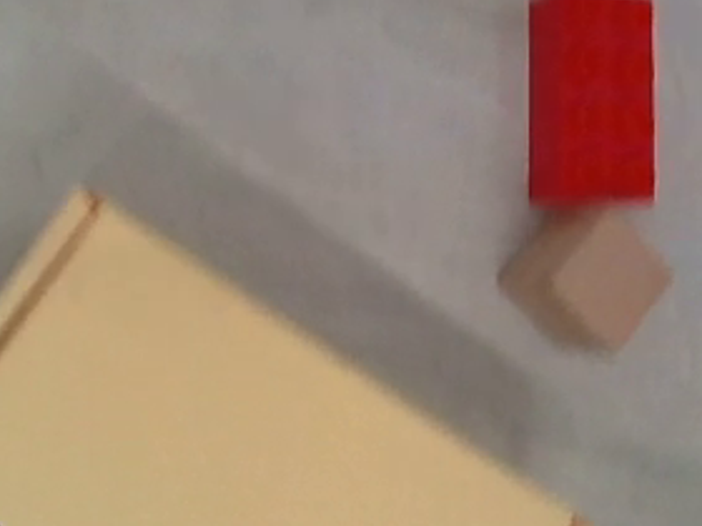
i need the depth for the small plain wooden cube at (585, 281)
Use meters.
Approximately 0.265m.
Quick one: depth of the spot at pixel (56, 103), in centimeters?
Approximately 24.9cm.
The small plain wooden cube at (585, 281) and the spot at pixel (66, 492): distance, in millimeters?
Approximately 141mm.
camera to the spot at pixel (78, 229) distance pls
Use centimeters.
Approximately 21.1cm.
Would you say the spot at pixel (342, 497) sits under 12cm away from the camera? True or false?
False.
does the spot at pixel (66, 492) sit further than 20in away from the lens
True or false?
False.
